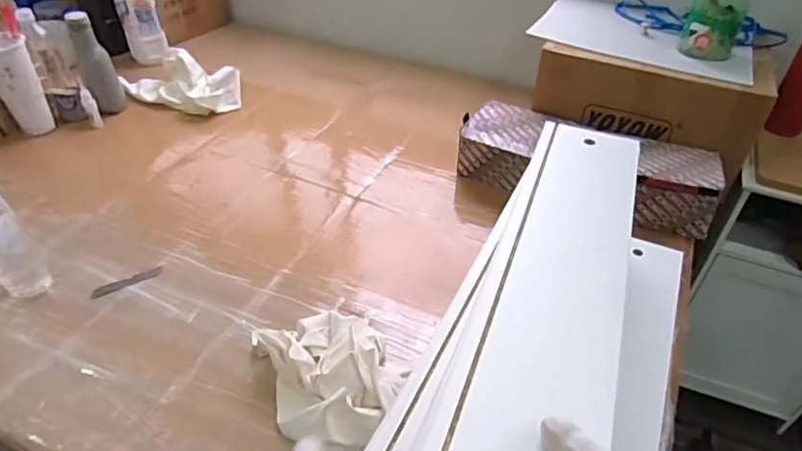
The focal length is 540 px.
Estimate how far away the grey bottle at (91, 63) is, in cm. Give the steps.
Endpoints: (70, 11), (116, 114)
Real span ≈ 23.5 cm
Span in pixels = √((116 - 70)² + (114 - 11)²) = 113 px
Distance from the camera = focal length × real span / span in pixels = 540 × 23.5 / 113 = 112.3 cm
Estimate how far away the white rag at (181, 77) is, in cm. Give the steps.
Endpoints: (120, 77), (240, 107)
Real span ≈ 28.3 cm
Span in pixels = √((240 - 120)² + (107 - 77)²) = 124 px
Distance from the camera = focal length × real span / span in pixels = 540 × 28.3 / 124 = 123.2 cm
